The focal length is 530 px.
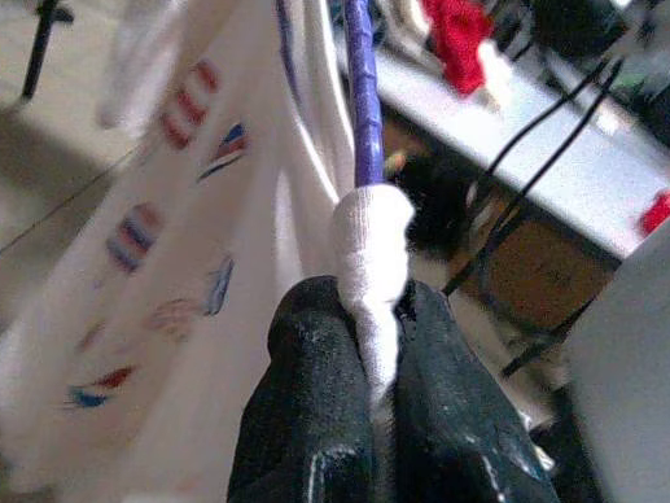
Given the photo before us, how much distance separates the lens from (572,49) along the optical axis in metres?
0.336

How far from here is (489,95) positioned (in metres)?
0.779

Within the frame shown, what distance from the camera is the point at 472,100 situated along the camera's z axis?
761 mm

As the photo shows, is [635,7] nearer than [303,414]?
No

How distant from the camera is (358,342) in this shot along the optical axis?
0.073 meters

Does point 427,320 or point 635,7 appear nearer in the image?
point 427,320

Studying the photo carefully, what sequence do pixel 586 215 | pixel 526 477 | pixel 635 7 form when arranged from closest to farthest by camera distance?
pixel 526 477, pixel 635 7, pixel 586 215

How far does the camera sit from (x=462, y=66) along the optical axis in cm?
74.9

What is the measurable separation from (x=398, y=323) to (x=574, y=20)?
32.7cm

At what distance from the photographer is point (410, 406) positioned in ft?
0.207

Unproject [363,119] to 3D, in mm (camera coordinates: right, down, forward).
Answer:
(5, -22, 89)

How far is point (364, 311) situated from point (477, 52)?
31.40 inches

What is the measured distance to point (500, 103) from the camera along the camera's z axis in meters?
0.802

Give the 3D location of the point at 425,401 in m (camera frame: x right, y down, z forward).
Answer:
(0.011, 0.018, 0.062)

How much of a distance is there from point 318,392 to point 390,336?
1.4 cm

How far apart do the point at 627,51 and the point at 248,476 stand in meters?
0.355

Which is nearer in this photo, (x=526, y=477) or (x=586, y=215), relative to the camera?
(x=526, y=477)

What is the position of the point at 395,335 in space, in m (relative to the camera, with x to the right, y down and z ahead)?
(0.008, 0.012, 0.072)

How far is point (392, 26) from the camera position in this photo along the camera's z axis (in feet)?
2.300

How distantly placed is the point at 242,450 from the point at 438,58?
30.08 inches

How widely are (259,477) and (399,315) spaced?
29 millimetres

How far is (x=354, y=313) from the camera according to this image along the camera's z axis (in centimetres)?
7.4

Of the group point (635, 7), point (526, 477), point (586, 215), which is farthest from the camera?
point (586, 215)
